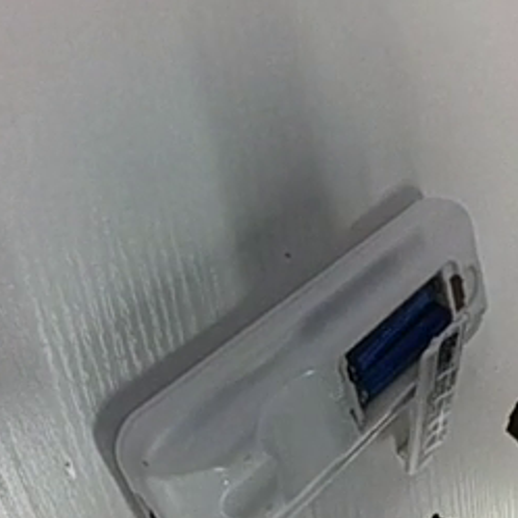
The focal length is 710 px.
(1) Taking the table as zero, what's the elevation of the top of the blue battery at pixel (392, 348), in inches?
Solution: ~0.9 in.
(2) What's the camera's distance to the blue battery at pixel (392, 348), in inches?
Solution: ~7.5 in.
